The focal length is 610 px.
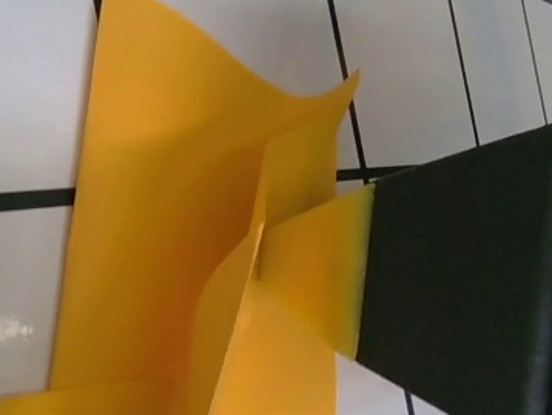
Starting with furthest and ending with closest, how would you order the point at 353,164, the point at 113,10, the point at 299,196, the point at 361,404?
the point at 353,164 > the point at 361,404 > the point at 299,196 > the point at 113,10

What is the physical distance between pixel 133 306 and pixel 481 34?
10.05 inches

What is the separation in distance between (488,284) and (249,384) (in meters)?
0.071

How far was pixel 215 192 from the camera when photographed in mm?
163

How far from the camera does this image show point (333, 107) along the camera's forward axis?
0.644 feet

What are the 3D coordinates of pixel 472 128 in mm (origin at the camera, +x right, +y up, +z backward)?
(89, 35, -297)

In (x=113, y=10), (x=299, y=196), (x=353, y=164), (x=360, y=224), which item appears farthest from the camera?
(x=353, y=164)

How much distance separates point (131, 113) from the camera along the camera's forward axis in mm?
147

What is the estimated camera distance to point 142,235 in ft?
0.468

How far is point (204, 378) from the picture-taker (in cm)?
13.8

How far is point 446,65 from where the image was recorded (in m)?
0.288

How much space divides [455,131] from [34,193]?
0.678ft

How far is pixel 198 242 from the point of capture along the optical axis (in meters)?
0.155

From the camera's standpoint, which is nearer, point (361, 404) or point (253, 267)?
point (253, 267)

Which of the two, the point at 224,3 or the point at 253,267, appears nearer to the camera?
the point at 253,267

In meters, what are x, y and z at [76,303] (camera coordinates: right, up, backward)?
(-0.043, -0.020, -0.126)

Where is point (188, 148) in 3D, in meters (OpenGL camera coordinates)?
(-0.023, 0.015, -0.160)

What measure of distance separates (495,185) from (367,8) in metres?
0.148

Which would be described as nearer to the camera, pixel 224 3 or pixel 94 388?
pixel 94 388

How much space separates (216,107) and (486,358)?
96 mm

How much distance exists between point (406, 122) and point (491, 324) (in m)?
0.149

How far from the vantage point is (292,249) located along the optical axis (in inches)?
5.56

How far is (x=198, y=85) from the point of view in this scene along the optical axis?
0.166m
